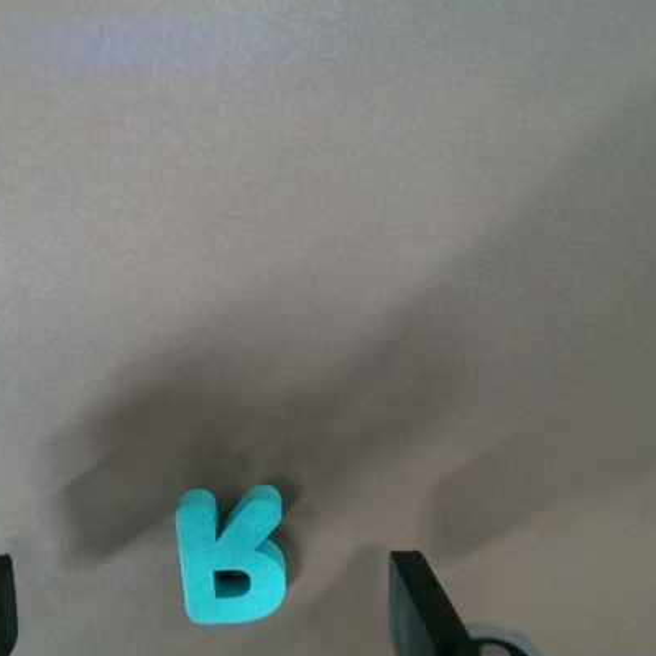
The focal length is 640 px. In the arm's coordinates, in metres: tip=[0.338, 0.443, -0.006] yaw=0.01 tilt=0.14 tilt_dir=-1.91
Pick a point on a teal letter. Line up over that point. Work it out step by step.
Teal letter: at (232, 566)
Where the gripper would land: (203, 561)
Gap right in the image: about 0.008 m
Gap up in the image: about 0.006 m
Image right, in the arm's axes = (cos(yaw), sin(yaw)) = (cos(0.01), sin(0.01)) = (1.000, 0.010)
Image up, in the arm's axes = (-sin(yaw), cos(yaw)) = (-0.010, 1.000)
Move = gap right * image right + gap up * image up = 0.008 * (1.000, 0.010) + 0.006 * (-0.010, 1.000) = (0.008, 0.006) m
New position = tip + move = (0.338, 0.443) + (0.008, 0.006) = (0.346, 0.449) m
Length of the move = sqrt(0.008^2 + 0.006^2) = 0.010 m
Lined up before the move (within 0.02 m)? 0.010 < 0.02, so yes
